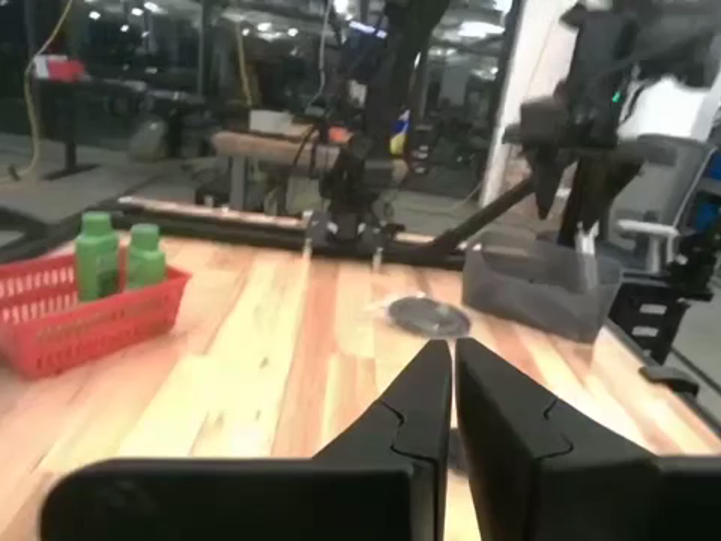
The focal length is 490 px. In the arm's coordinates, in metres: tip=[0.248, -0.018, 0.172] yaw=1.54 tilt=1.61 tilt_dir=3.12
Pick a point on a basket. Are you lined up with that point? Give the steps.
Basket: pixel (29, 322)
Spot straight below the gripper: below the picture
Offset right in the picture ~ -0.271 m
Offset up in the picture ~ 0.221 m
Picture right, in the arm's axes = (cos(yaw), sin(yaw)) = (cos(1.54), sin(1.54)) = (0.031, 1.000)
Picture up, in the arm's axes = (-sin(yaw), cos(yaw)) = (-1.000, 0.031)
Move = offset right * picture right + offset up * picture up = -0.271 * (0.031, 1.000) + 0.221 * (-1.000, 0.031) = (-0.229, -0.264) m
Goal = tip + move = (0.248, -0.018) + (-0.229, -0.264) = (0.019, -0.282) m
Distance to move = sqrt((-0.229)**2 + (-0.264)**2) = 0.349 m
Lined up (within 0.02 m)? 0.349 >= 0.02, so no
